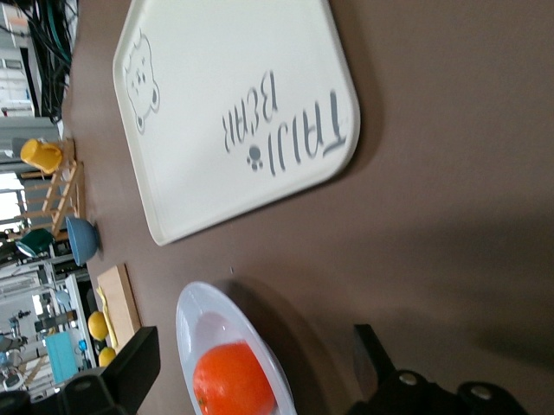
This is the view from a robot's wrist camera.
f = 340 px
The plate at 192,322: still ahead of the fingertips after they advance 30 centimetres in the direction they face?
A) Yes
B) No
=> B
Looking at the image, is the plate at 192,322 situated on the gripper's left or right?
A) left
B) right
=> A
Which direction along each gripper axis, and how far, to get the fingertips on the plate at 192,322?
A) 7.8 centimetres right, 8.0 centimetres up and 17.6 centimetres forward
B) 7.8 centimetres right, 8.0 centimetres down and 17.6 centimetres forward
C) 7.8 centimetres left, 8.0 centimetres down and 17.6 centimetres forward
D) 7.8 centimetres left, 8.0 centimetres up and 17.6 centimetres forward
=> C
